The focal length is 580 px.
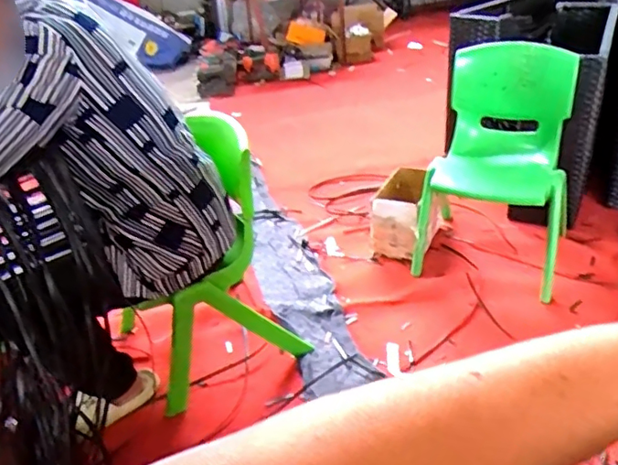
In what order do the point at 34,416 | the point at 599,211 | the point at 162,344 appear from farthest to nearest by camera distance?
the point at 599,211, the point at 162,344, the point at 34,416

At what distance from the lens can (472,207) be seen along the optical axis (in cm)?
175.0

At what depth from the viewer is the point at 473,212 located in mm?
1723

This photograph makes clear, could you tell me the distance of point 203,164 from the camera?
106.9 cm

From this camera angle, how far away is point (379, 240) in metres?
1.533

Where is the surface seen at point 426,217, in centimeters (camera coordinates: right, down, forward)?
(29.9, -3.8, 147.7)

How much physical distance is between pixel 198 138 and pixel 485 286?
2.558ft

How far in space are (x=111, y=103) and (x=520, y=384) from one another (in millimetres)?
853

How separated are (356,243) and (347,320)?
1.136ft

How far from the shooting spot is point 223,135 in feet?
3.610

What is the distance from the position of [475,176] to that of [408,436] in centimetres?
133.3

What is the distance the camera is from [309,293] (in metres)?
1.471

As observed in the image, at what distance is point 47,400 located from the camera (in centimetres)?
100.7

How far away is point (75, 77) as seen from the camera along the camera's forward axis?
89.2 centimetres

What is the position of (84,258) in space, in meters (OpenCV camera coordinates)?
(-0.359, 0.042, 0.930)

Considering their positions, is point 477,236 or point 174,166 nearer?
point 174,166

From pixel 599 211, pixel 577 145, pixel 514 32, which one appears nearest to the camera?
pixel 577 145

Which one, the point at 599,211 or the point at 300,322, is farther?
the point at 599,211

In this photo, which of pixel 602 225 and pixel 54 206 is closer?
pixel 54 206

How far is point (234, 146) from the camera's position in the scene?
1095 millimetres

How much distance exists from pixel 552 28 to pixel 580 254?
844mm

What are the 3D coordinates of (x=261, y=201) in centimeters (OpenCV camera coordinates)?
(-15.1, -9.8, 186.8)

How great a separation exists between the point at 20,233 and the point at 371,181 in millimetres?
1294
